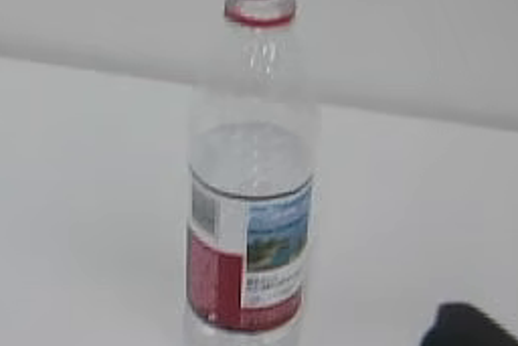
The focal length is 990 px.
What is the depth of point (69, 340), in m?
0.548
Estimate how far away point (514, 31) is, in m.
0.697
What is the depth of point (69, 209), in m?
0.643
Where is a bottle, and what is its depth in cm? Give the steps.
Location: (251, 126)
Opposite edges: (192, 169), (313, 177)
Size in the image = √((313 − 192)² + (177 − 169)²) = 121 px
True size ≈ 5.7 cm
Distance = focal length × true size / size in the image = 990 × 5.7 / 121 = 46.6 cm
